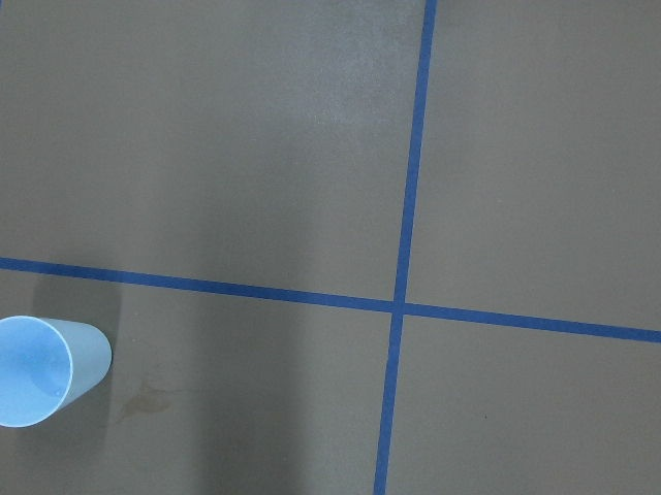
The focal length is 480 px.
| the surface at (95, 260) range from camera | 419mm. |
| the surface at (190, 404) z distance from camera | 409mm. |
| depth reading for the surface at (406, 372) | 410mm. |
| direct distance the surface at (246, 386)–the surface at (406, 372) | 138mm. |
| sensor-to-surface at (123, 451) distance | 407mm. |
| camera depth of the surface at (392, 67) | 431mm. |
| range the surface at (190, 404) to the surface at (95, 260) | 151mm. |
| the surface at (246, 386) depth | 410mm. |
